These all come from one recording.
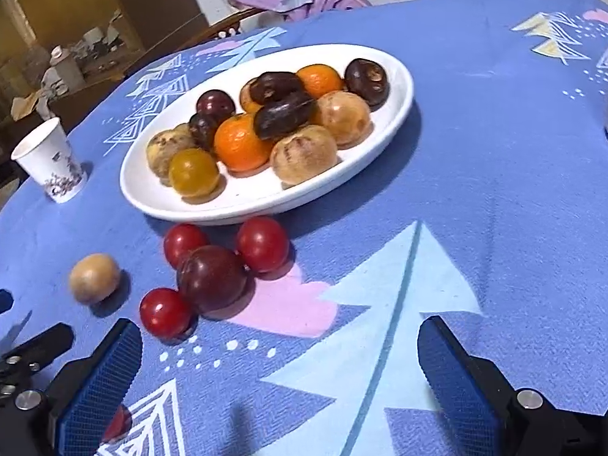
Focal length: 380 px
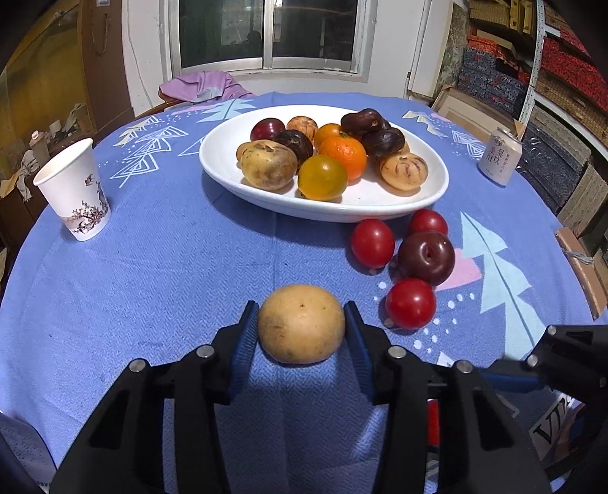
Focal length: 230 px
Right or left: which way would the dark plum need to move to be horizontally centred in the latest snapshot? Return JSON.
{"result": "left"}
